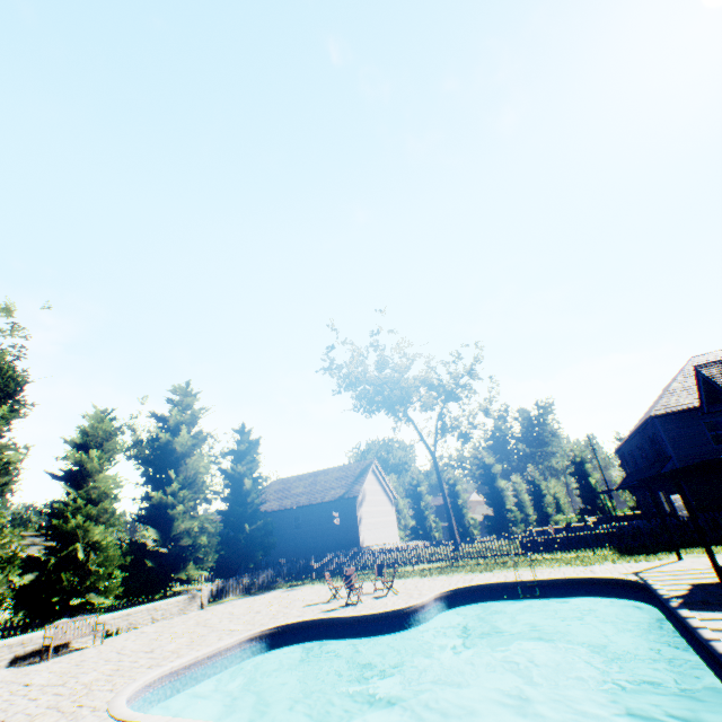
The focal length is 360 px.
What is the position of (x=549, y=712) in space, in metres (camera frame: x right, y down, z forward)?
(5.27, 9.80, 10.07)

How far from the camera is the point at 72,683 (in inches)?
380

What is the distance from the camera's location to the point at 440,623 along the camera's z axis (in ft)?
46.5

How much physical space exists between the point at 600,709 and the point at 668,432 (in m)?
18.4

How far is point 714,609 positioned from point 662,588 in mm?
2493

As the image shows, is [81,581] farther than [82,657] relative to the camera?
Yes

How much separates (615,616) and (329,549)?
29.4 meters

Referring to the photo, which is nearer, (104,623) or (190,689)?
(190,689)

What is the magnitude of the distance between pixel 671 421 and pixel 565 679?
17918 millimetres

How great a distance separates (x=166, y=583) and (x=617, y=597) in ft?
71.3

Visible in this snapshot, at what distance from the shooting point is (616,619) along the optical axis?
512 inches

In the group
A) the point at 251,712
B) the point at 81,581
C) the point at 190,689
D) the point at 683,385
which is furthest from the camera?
the point at 683,385

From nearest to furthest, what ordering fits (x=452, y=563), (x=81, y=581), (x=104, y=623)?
(x=104, y=623) → (x=81, y=581) → (x=452, y=563)

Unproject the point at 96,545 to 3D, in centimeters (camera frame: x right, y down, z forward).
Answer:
(-1243, 867, 1697)

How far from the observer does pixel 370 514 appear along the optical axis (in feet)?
131

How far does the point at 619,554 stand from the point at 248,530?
77.6 feet

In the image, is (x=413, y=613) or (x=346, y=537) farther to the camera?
(x=346, y=537)

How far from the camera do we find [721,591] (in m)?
9.81

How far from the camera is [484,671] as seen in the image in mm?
13188

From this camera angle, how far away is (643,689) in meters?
10.6

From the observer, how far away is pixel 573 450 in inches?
1841

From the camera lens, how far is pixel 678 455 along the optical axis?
71.8 ft

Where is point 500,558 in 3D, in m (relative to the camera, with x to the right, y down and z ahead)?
(8.53, 12.12, 22.09)
